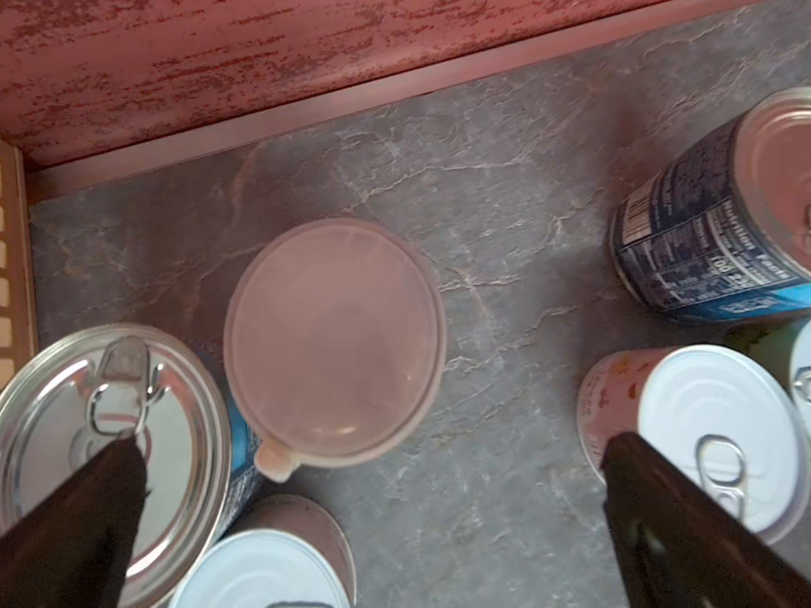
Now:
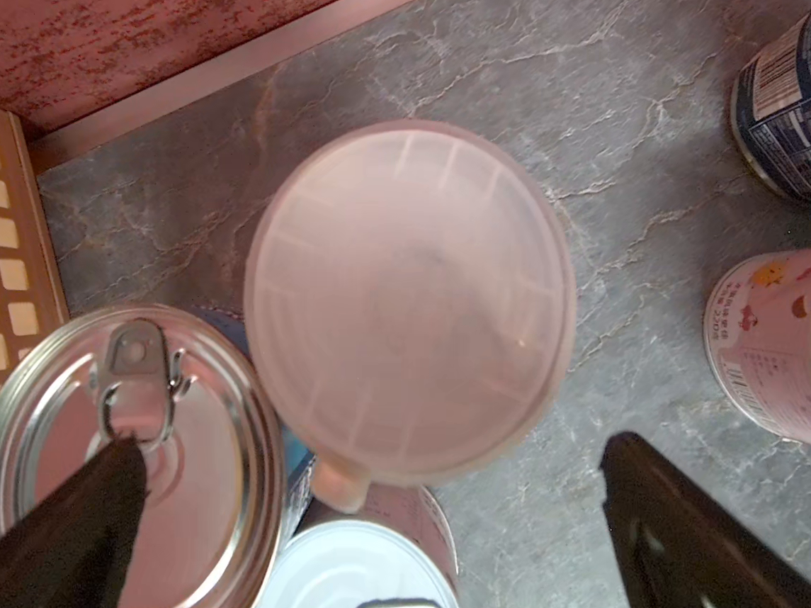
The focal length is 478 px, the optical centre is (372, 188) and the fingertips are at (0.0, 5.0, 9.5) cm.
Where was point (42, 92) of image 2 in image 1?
[49, 134]
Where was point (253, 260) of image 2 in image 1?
[236, 299]
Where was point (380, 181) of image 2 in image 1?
[328, 257]
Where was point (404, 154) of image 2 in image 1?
[346, 242]
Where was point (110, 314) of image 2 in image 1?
[107, 331]
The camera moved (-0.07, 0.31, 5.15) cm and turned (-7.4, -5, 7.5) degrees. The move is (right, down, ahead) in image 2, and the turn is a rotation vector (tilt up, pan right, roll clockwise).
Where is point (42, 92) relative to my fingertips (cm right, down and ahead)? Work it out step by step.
In image 1: (49, 134)
Lens distortion: small
Corrected for the turn = (49, 134) rotated by (7.4, 5, -7.5) degrees = (94, 114)
Disparity in x = 94 - 42 = 52 px
Pixels from centre = 94 - 372 = -278 px
Depth = (focal length * move right - pixels from centre * move ahead) / disparity = (478 * (-0.07) - (-278) * 5.15) / 52 = (-33.46 - (-1431.7)) / 52 = 1398.24 / 52 = 26.9 cm
Right of the camera: about -18.6 cm
Down from the camera: about -5.1 cm
From the fingertips = (right, down, depth) - fingertips = (-18.6, -5.1, 26.9) - (0.0, 5.0, 9.5) = (-18.6, -10.1, 17.4) cm
Between the fingers? no
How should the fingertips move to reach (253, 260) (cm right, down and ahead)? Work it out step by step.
In image 1: (236, 299)
Lens distortion: small
Corrected for the turn = (236, 299) rotated by (7.4, 5, -7.5) degrees = (294, 247)
Disparity in x = 294 - 253 = 41 px
Pixels from centre = 294 - 372 = -78 px
Depth = (focal length * move right - pixels from centre * move ahead) / disparity = (478 * (-0.07) - (-78) * 5.15) / 41 = (-33.46 - (-401.7)) / 41 = 368.24 / 41 = 9.0 cm
Right of the camera = (x - centre x) * depth / focal length = (253 - 372) * 9.0 / 478 = -2.2 cm
Down from the camera = (y - centre y) * depth / focal length = (260 - 188) * 9.0 / 478 = 1.4 cm
From the fingertips = (right, down, depth) - fingertips = (-2.2, 1.4, 9.0) - (0.0, 5.0, 9.5) = (-2.2, -3.6, -0.5) cm
Between the fingers? no
